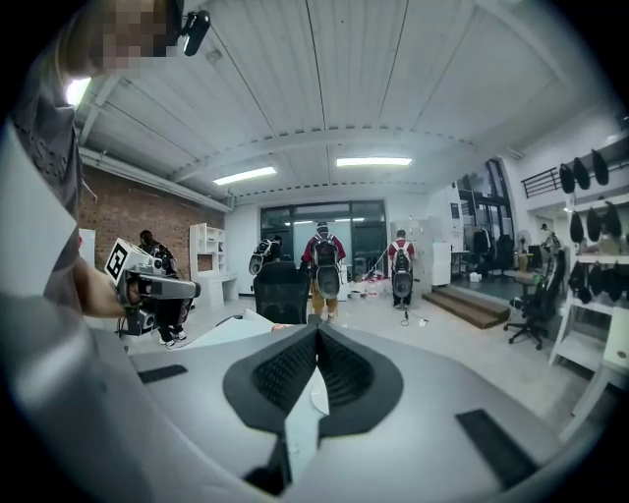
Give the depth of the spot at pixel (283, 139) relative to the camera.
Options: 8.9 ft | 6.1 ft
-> 6.1 ft
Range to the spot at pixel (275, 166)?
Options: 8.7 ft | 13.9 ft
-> 8.7 ft
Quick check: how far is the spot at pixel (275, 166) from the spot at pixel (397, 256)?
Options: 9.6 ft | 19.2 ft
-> 9.6 ft
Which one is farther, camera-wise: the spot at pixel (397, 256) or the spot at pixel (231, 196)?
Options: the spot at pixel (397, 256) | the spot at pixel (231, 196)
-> the spot at pixel (231, 196)
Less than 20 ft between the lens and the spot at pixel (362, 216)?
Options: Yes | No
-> Yes
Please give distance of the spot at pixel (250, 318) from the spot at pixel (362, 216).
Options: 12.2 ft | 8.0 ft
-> 12.2 ft
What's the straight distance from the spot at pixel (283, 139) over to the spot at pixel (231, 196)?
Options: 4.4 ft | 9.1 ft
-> 9.1 ft
